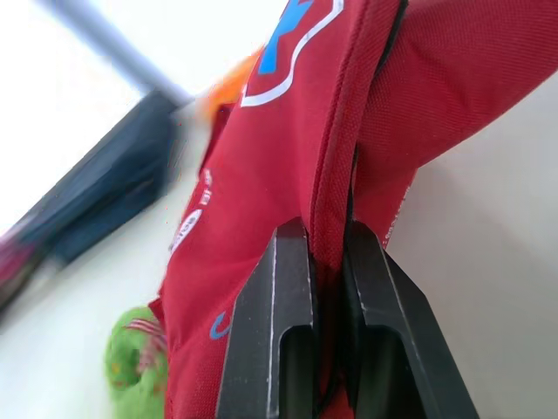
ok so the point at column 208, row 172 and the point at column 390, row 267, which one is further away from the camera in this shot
The point at column 208, row 172
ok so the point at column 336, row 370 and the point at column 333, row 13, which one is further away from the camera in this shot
The point at column 333, row 13
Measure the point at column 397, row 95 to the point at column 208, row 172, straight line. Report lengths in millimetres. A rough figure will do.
Approximately 123 millimeters
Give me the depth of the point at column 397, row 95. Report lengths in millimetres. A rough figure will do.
Approximately 80 millimeters
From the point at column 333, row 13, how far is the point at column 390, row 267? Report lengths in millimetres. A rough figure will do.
Approximately 80 millimeters
